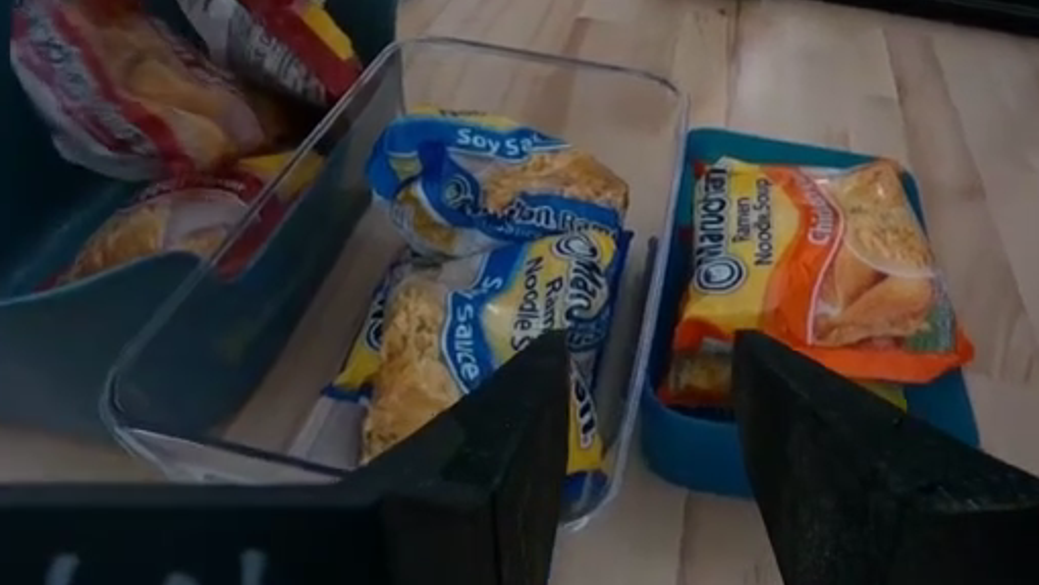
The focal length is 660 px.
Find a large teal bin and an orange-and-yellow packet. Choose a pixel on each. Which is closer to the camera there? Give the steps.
Large teal bin: at (33, 343), depth ≈ 20.8 cm
Orange-and-yellow packet: at (811, 253), depth ≈ 29.0 cm
Depths: 20.8 < 29.0
Closer to the camera: large teal bin
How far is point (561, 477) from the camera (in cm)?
9.2
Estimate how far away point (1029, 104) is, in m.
0.56
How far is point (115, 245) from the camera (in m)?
0.29
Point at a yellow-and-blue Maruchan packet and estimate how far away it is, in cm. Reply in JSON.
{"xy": [471, 306], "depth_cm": 24.3}
